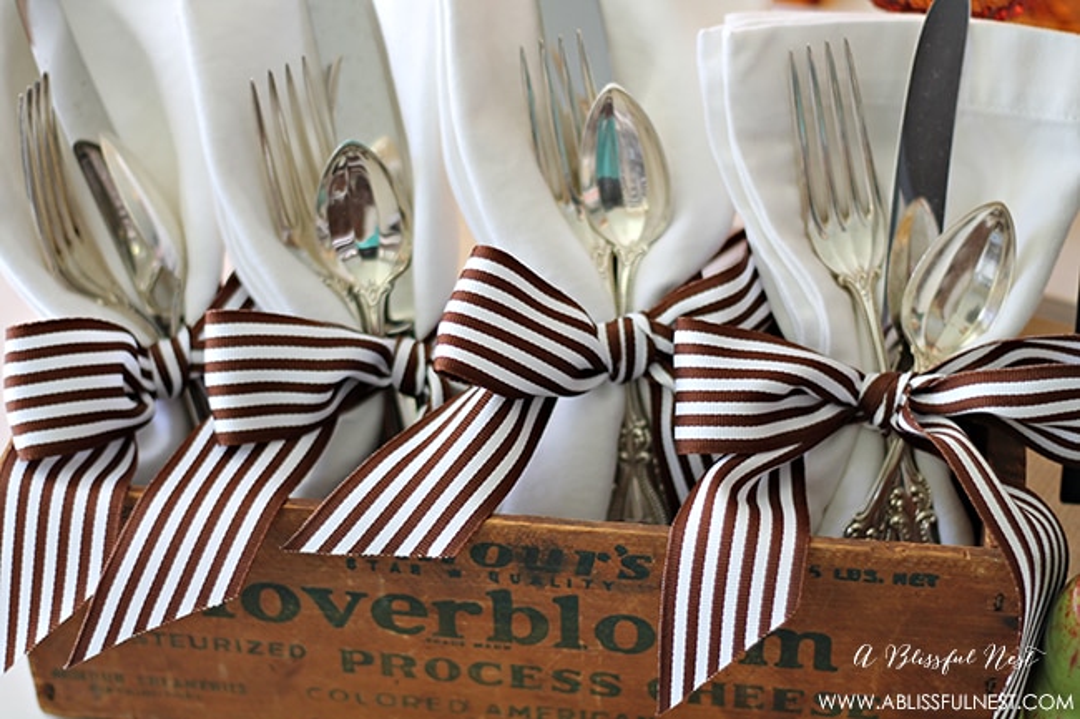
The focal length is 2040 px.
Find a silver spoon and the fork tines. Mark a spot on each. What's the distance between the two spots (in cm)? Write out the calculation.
Silver spoon: pixel (630, 238), depth ~ 63.2 cm
Fork tines: pixel (833, 140), depth ~ 62.1 cm
Gap in the image plane ~ 6.8 cm
Depth gap = 63.2 - 62.1 = 1.1 cm
Distance = sqrt(gap in the image plane**2 + depth gap**2) = sqrt(6.8**2 + 1.1**2) = 6.9 cm
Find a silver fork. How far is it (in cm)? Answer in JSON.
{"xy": [849, 249], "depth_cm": 62.4}
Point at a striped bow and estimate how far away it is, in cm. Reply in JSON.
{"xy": [514, 402], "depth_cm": 60.7}
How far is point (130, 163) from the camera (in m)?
0.660
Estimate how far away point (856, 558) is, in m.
0.571
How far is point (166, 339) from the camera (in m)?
0.648
